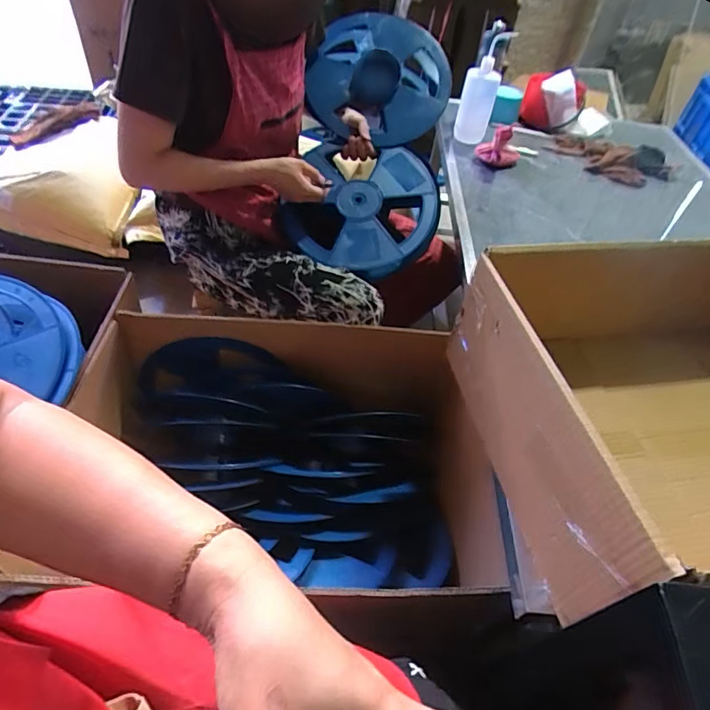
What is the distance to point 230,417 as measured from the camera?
2.787 ft

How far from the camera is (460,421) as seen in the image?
0.846m

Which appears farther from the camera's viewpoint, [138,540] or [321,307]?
[321,307]

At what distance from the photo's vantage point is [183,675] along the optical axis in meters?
0.381

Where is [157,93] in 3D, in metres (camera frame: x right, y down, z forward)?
(-0.347, -0.459, 0.831)

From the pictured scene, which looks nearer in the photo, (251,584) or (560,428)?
(251,584)

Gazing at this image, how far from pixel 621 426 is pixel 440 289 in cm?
55.2

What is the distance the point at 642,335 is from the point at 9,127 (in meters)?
2.086

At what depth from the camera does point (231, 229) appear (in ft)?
3.214

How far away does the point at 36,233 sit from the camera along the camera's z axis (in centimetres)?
136.5

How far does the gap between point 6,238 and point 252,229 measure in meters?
0.895

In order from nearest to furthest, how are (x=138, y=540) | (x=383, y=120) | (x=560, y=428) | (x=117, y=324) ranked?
(x=138, y=540)
(x=560, y=428)
(x=117, y=324)
(x=383, y=120)

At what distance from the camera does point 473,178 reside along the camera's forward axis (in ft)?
4.284

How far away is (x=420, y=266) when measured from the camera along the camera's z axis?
1.105 meters

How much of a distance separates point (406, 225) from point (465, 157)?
0.349 metres

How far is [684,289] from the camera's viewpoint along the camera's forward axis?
0.699 meters

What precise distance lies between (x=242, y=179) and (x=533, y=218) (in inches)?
27.18

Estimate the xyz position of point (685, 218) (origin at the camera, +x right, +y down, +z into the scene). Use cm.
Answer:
(89.8, -37.0, 128.1)

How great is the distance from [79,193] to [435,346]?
1097 mm

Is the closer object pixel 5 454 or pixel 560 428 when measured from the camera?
pixel 5 454

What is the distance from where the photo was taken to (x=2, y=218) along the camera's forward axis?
4.456 ft

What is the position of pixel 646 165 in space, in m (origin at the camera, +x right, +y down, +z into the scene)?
(0.820, -0.533, 1.326)

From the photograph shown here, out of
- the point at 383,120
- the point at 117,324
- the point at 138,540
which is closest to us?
the point at 138,540
